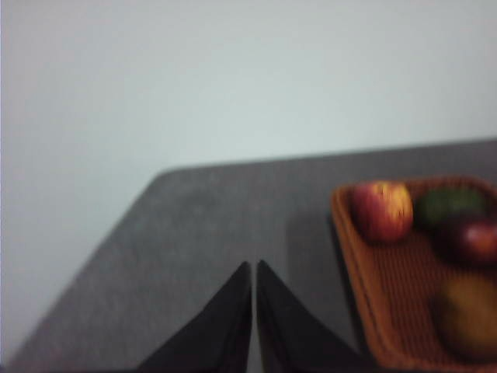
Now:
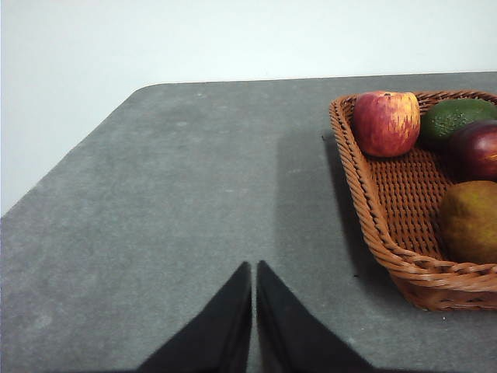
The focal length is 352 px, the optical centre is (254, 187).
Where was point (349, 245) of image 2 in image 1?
[356, 337]
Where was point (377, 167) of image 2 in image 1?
[377, 254]
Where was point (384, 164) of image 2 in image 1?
[383, 250]
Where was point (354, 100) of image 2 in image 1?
[352, 193]
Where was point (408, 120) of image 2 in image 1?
[400, 213]
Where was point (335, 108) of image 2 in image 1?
[335, 200]
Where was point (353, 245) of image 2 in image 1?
[360, 337]
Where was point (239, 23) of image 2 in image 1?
[246, 114]
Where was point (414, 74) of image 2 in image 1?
[408, 148]
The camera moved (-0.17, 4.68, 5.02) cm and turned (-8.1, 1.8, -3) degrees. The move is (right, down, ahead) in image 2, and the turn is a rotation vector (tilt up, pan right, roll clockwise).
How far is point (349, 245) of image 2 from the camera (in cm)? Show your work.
In image 1: (356, 337)
Lens distortion: small
Corrected for the turn = (356, 337) rotated by (8.1, -1.8, 3) degrees = (333, 285)
Shift in y = 285 - 245 = 40 px
Pixels from centre = 285 - 187 = 98 px
Depth = (focal length × move down - pixels from centre × move ahead) / shift = (352 × 4.68 - 98 × 5.02) / 40 = (1647.36 - 491.96) / 40 = 1155.4 / 40 = 28.9 cm
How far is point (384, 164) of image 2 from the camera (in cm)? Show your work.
In image 1: (383, 250)
Lens distortion: small
Corrected for the turn = (383, 250) rotated by (8.1, -1.8, 3) degrees = (367, 205)
Shift in y = 205 - 164 = 41 px
Pixels from centre = 205 - 187 = 18 px
Depth = (focal length × move down - pixels from centre × move ahead) / shift = (352 × 4.68 - 18 × 5.02) / 41 = (1647.36 - 90.36) / 41 = 1557 / 41 = 38.0 cm
